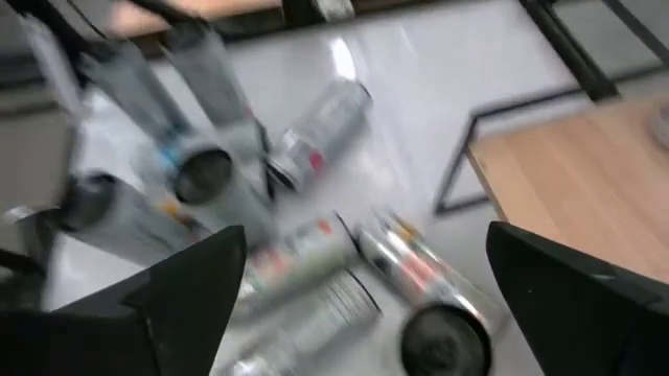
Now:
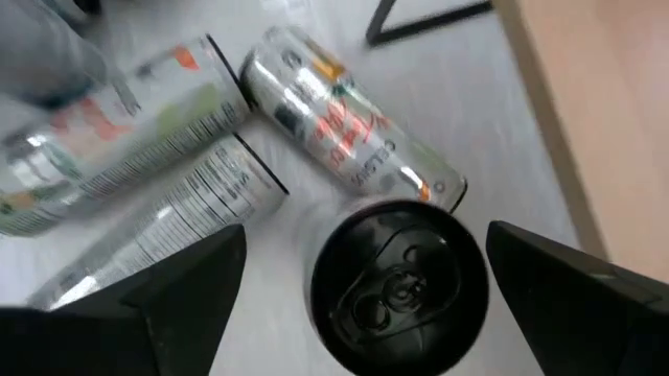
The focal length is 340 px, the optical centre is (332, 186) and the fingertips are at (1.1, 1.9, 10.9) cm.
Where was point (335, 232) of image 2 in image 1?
[406, 327]
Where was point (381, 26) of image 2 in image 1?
[442, 204]
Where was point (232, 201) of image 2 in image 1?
[346, 312]
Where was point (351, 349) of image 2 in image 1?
out of view
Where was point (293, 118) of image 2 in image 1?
[385, 263]
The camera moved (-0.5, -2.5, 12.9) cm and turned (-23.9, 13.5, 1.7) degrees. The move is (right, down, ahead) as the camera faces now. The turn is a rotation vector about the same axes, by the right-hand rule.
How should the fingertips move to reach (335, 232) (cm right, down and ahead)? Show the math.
In image 1: (406, 327)
Lens distortion: too large to triangulate
Depth by eye ≈ 10.1 cm
Right of the camera = (x − centre x) × depth / focal length = (335 − 332) × 10.1 / 340 = 0.1 cm
Down from the camera = (y − centre y) × depth / focal length = (232 − 186) × 10.1 / 340 = 1.4 cm
Offset = (right, down, depth) − fingertips = (0.1, 1.4, 10.1) − (1.1, 1.9, 10.9) = (-1.0, -0.5, -0.8) cm
Between the fingers? yes
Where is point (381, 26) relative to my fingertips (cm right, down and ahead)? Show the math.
In image 1: (442, 204)
Lens distortion: small, but the parallax is too slight for a reliable depth
Depth by eye ≈ 25.0 cm
Right of the camera = (x − centre x) × depth / focal length = (381 − 332) × 25.0 / 340 = 3.6 cm
Down from the camera = (y − centre y) × depth / focal length = (26 − 186) × 25.0 / 340 = -11.8 cm
Offset = (right, down, depth) − fingertips = (3.6, -11.8, 25.0) − (1.1, 1.9, 10.9) = (2.5, -13.7, 14.1) cm
Between the fingers? no
